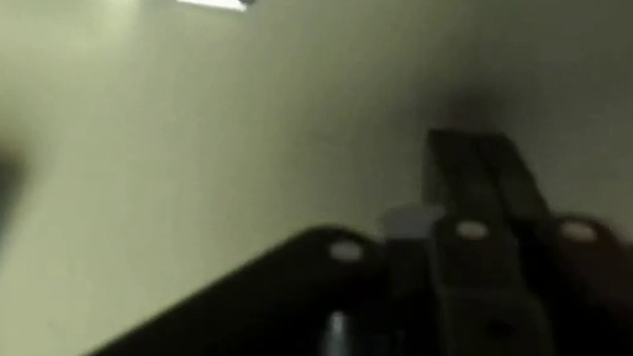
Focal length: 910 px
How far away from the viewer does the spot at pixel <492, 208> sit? 5.4 in
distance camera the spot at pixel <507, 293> 4.2 in
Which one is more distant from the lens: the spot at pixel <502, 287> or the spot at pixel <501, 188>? the spot at pixel <501, 188>
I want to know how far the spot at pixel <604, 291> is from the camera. 4.3 in
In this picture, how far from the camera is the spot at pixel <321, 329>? 4.5 in
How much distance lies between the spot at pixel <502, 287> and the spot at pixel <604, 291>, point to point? 0.5 in
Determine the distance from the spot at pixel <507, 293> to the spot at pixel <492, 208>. 1.3 in
